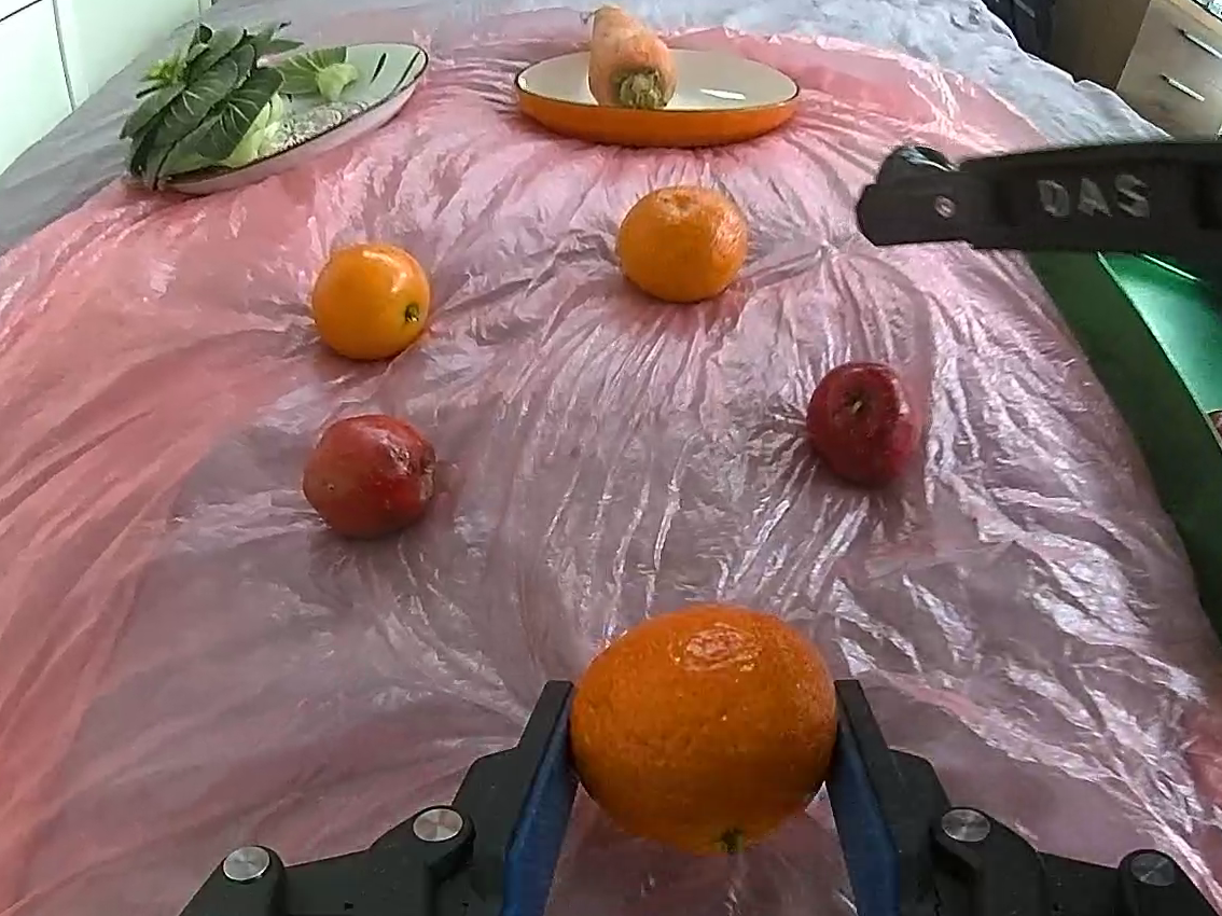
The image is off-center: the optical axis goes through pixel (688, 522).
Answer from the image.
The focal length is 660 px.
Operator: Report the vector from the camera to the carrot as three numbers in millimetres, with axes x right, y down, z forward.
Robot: (-35, -246, 284)
